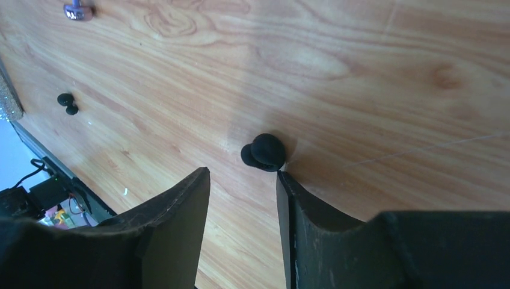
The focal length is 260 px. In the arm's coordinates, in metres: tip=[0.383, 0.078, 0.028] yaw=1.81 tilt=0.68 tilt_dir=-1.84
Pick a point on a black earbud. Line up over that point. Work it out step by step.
Black earbud: pixel (66, 99)
Going straight down, the gripper lands at: (250, 167)
Offset right in the picture ≈ -0.272 m
Offset up in the picture ≈ -0.019 m (as if seen from straight overhead; perspective puts the point's pixel above the landing spot)
Picture right, in the arm's axes = (cos(yaw), sin(yaw)) = (cos(1.81), sin(1.81)) = (-0.237, 0.972)
Picture up, in the arm's axes = (-sin(yaw), cos(yaw)) = (-0.972, -0.237)
Move = offset right * picture right + offset up * picture up = -0.272 * (-0.237, 0.972) + (-0.019) * (-0.972, -0.237) = (0.083, -0.260) m
Goal = tip + move = (0.383, 0.078) + (0.083, -0.260) = (0.466, -0.182) m
Length of the move = sqrt(0.083^2 + (-0.260)^2) = 0.273 m
Lined up already (within 0.02 m)? 0.273 >= 0.02, so no
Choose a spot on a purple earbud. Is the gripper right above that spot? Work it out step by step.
Purple earbud: pixel (80, 13)
Going straight down, the gripper lands at: (250, 167)
Offset right in the picture ≈ -0.146 m
Offset up in the picture ≈ 0.078 m
Picture right, in the arm's axes = (cos(yaw), sin(yaw)) = (cos(1.81), sin(1.81)) = (-0.237, 0.972)
Picture up, in the arm's axes = (-sin(yaw), cos(yaw)) = (-0.972, -0.237)
Move = offset right * picture right + offset up * picture up = -0.146 * (-0.237, 0.972) + 0.078 * (-0.972, -0.237) = (-0.041, -0.160) m
Goal = tip + move = (0.383, 0.078) + (-0.041, -0.160) = (0.342, -0.082) m
Length of the move = sqrt((-0.041)^2 + (-0.160)^2) = 0.165 m
Lined up (within 0.02 m)? 0.165 >= 0.02, so no
